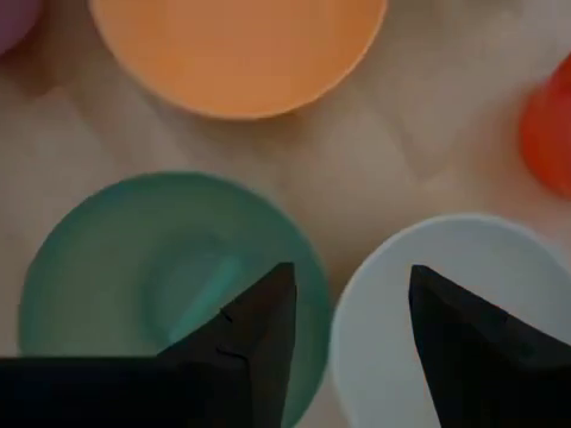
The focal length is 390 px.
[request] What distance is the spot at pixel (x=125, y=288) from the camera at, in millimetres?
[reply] ~250 millimetres.
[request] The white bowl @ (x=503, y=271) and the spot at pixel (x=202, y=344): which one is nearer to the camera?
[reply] The spot at pixel (x=202, y=344).
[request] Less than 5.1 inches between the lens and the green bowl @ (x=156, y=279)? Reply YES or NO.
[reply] NO.
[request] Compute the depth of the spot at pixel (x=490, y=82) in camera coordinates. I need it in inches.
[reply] ~11.0 inches.
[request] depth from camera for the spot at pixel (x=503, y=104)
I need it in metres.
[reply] ~0.279 metres.
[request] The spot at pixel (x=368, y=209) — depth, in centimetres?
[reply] ~28.1 centimetres.
